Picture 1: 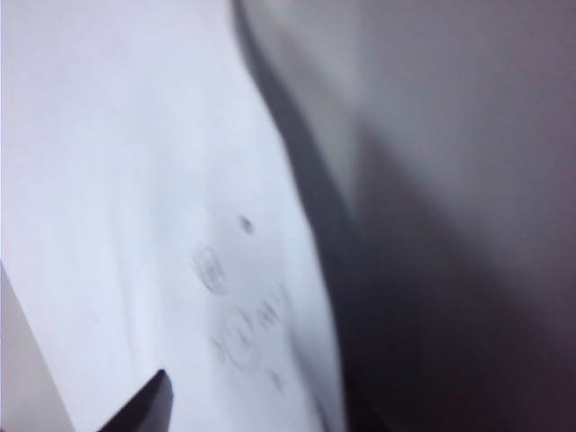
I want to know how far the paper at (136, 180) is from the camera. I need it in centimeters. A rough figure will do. 13 cm
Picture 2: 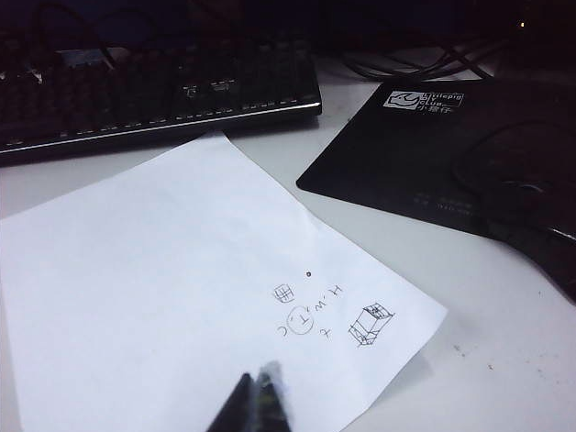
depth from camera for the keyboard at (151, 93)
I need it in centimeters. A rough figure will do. 42 cm
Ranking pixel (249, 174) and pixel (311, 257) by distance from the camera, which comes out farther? Pixel (249, 174)
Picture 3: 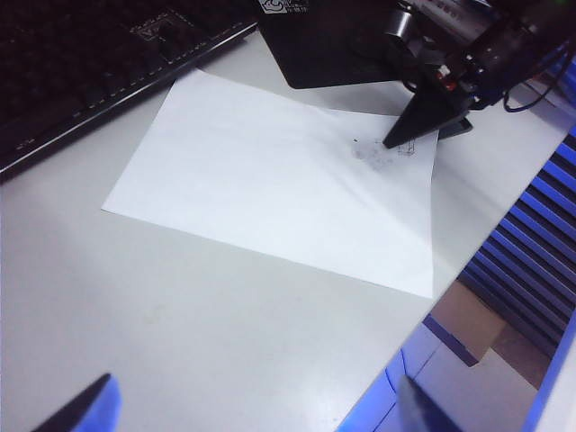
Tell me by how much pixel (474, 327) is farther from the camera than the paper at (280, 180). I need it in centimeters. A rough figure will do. 76 cm
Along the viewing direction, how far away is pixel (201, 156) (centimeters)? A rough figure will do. 40 cm
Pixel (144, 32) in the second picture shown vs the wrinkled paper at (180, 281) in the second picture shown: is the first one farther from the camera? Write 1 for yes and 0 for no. 1
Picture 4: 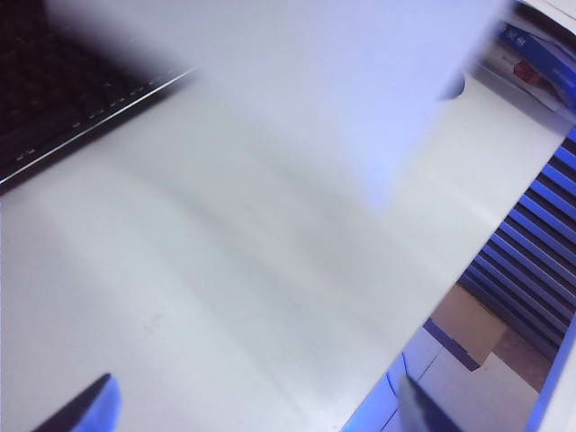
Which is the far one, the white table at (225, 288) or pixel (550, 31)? Pixel (550, 31)
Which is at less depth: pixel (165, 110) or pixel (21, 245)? Pixel (21, 245)
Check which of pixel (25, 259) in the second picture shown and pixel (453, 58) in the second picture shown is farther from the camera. Pixel (453, 58) in the second picture shown
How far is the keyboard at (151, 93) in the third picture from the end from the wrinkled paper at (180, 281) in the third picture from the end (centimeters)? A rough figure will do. 23 cm
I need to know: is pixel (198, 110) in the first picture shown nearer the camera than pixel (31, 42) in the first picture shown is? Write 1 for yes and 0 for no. 1
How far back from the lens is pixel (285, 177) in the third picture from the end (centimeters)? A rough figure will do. 35 cm
